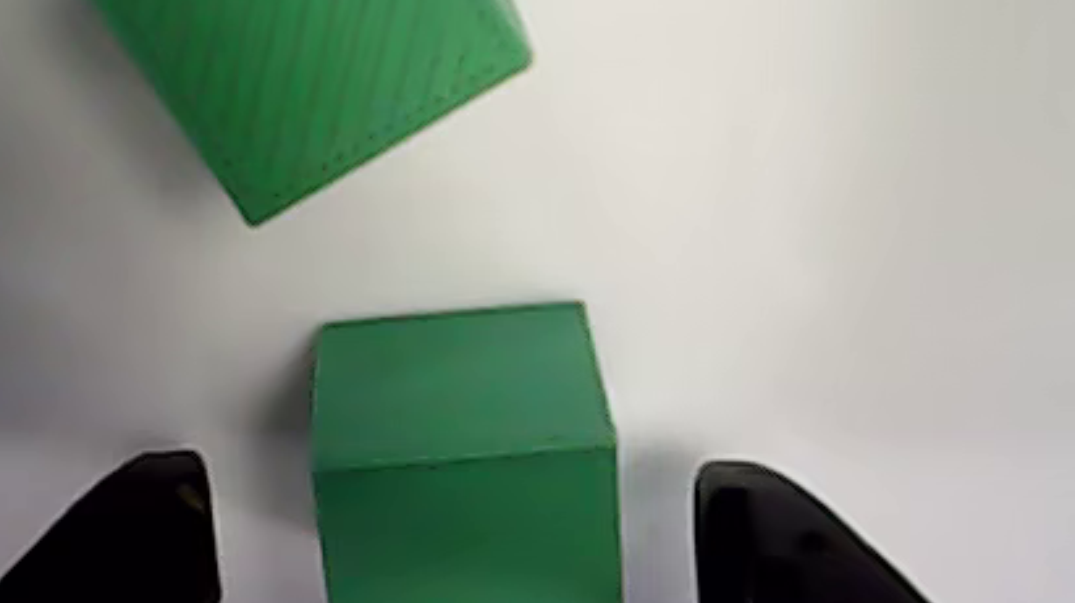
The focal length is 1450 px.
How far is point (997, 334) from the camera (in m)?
0.118
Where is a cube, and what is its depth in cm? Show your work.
Pixel: (462, 428)
Edges: (317, 518), (617, 490)
Apparent size = √((617 - 317)² + (518 - 490)²) = 301 px
True size ≈ 2.1 cm
Distance from the camera = focal length × true size / apparent size = 1450 × 2.1 / 301 = 10.1 cm
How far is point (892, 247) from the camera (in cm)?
11.4
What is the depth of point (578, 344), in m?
0.110
